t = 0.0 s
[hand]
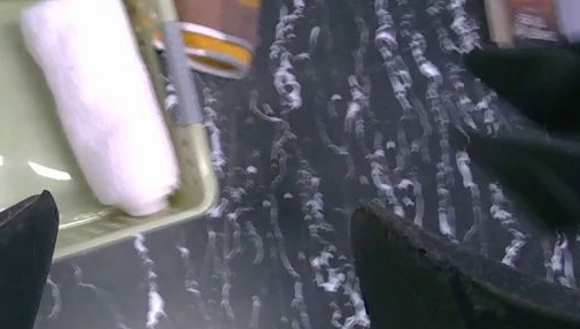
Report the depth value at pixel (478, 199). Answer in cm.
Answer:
About 67.1 centimeters.
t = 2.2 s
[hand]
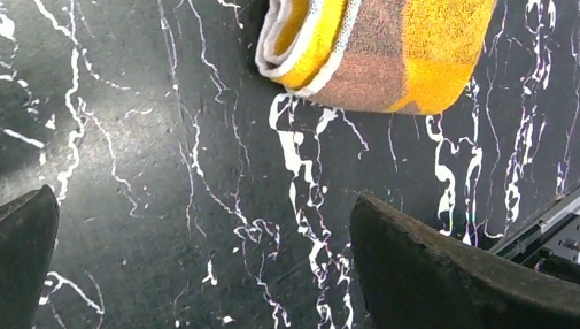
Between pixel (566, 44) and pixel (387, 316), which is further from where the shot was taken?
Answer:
Pixel (566, 44).
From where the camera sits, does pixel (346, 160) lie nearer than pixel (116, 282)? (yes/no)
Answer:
No.
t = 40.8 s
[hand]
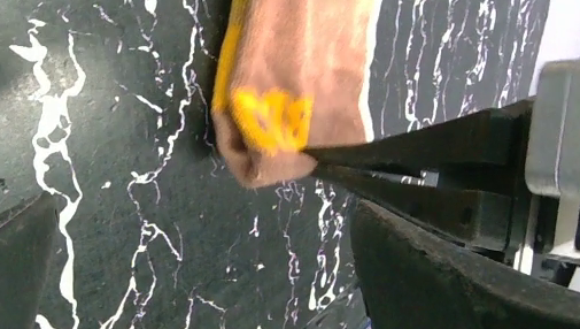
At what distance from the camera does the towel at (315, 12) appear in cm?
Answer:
About 27.2 centimeters.
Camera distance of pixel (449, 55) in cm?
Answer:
About 49.4 centimeters.
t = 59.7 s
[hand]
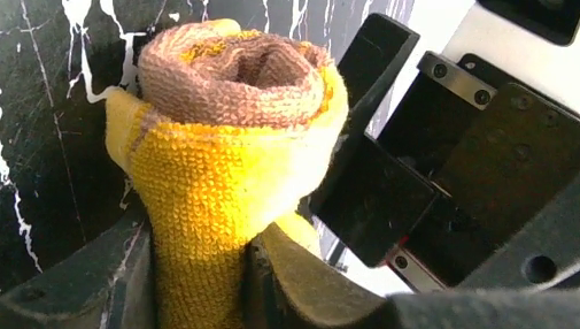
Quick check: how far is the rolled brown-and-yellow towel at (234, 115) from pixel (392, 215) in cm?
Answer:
About 13.1 centimeters.
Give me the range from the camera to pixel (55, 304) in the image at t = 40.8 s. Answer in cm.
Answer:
About 21.2 centimeters.
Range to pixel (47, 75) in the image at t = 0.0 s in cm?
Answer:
About 33.3 centimeters.
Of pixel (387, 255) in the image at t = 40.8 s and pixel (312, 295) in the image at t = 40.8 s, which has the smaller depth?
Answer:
Pixel (387, 255) in the image at t = 40.8 s.
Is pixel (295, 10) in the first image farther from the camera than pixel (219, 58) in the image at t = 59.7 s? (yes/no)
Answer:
Yes.
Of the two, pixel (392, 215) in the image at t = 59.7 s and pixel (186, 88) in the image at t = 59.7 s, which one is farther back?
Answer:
Pixel (392, 215) in the image at t = 59.7 s.
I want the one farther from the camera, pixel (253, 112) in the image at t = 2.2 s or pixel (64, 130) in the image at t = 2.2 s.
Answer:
Pixel (253, 112) in the image at t = 2.2 s.
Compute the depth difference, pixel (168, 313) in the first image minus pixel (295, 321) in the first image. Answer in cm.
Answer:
About -7.5 centimeters.
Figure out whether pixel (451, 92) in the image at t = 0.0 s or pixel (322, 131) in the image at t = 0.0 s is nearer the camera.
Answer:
Pixel (322, 131) in the image at t = 0.0 s.
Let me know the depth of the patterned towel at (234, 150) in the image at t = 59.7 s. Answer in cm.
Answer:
About 10.0 centimeters.
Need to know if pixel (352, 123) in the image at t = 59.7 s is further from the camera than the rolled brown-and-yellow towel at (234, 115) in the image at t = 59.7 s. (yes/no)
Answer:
Yes.
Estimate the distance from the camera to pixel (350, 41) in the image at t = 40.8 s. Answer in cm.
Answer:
About 31.3 centimeters.
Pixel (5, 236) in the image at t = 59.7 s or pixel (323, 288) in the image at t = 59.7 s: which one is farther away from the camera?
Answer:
Pixel (5, 236) in the image at t = 59.7 s.
